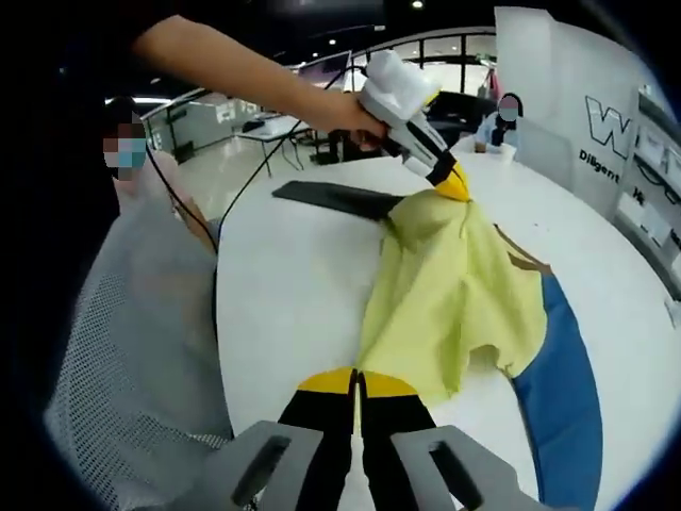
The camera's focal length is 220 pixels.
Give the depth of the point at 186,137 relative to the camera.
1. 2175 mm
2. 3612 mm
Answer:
2. 3612 mm
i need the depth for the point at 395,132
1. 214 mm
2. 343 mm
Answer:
1. 214 mm
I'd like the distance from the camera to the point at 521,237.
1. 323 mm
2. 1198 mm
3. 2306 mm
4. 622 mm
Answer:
1. 323 mm
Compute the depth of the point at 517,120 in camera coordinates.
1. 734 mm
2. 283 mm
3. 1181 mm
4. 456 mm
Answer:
1. 734 mm
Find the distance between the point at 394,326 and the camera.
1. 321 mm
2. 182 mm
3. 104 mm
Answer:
2. 182 mm
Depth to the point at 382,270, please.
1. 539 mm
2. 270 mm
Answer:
2. 270 mm
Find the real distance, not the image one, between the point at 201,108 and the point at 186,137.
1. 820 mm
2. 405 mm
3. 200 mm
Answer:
1. 820 mm
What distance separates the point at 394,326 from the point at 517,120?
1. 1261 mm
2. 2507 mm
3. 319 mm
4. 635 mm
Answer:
1. 1261 mm
